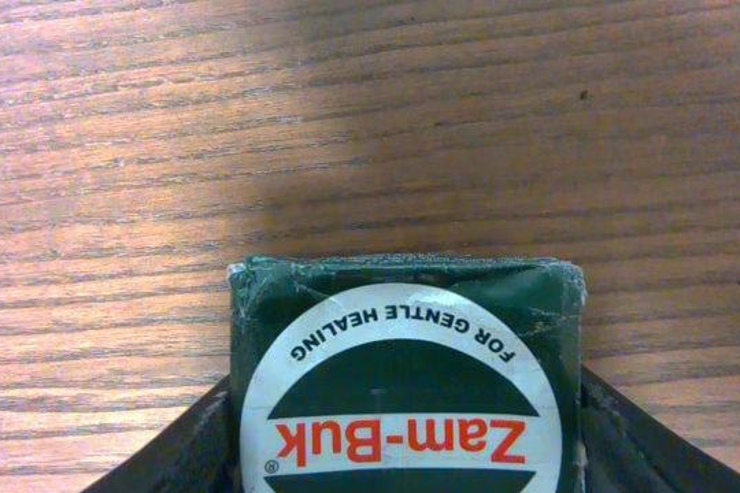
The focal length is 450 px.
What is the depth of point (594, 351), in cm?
9.9
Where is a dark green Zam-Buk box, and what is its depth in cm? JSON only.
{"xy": [406, 351], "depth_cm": 7.4}
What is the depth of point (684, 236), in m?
0.099
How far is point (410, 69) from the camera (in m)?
0.103
